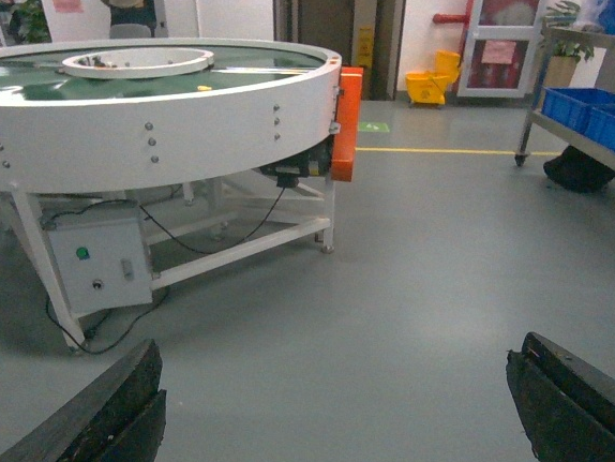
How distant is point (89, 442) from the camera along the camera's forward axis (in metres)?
0.068

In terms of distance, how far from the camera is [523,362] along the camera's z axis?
0.110 metres

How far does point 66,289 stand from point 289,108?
902 mm

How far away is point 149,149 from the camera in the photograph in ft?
3.815

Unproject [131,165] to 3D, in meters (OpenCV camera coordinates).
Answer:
(-0.475, -0.176, 1.167)

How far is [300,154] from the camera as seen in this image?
1.698m

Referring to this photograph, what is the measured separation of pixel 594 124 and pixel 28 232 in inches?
104.33

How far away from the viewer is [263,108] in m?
1.292

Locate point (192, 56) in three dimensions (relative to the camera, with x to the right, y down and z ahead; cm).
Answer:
(-53.5, -81.1, 203.0)

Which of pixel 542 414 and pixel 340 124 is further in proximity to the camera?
pixel 340 124

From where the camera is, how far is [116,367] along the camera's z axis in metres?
0.097

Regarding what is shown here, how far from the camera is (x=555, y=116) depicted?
2700mm

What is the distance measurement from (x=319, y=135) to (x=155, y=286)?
0.805m

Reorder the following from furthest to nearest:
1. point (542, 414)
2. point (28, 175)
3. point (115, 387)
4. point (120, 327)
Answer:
point (120, 327) → point (28, 175) → point (542, 414) → point (115, 387)

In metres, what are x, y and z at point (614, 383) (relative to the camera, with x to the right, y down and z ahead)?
(0.055, 0.027, 0.077)

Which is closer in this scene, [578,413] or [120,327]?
[578,413]

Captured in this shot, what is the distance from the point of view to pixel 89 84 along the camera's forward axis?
1489 millimetres

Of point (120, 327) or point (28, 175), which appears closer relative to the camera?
point (28, 175)

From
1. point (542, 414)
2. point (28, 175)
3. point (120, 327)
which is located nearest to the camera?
point (542, 414)

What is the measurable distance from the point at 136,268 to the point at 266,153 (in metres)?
0.556

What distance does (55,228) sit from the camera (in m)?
1.257

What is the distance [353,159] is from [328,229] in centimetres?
43.7
